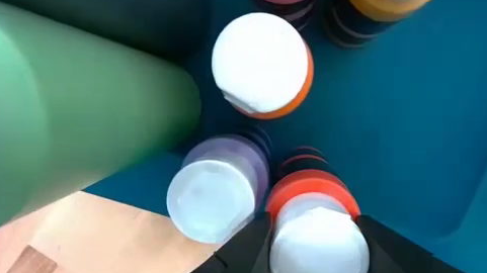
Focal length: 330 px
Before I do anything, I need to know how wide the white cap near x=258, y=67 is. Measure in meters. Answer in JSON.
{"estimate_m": 0.027}
